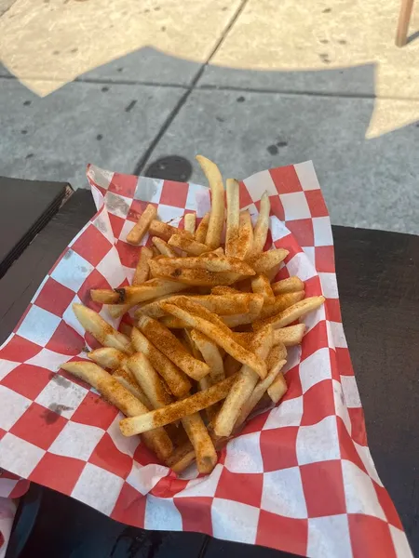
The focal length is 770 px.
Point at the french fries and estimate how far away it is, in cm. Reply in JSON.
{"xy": [196, 328], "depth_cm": 47.0}
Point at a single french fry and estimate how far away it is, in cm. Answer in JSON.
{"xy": [176, 409], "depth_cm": 45.8}
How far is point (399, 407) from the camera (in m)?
0.507
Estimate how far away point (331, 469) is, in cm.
43.1
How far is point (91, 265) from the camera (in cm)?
56.2
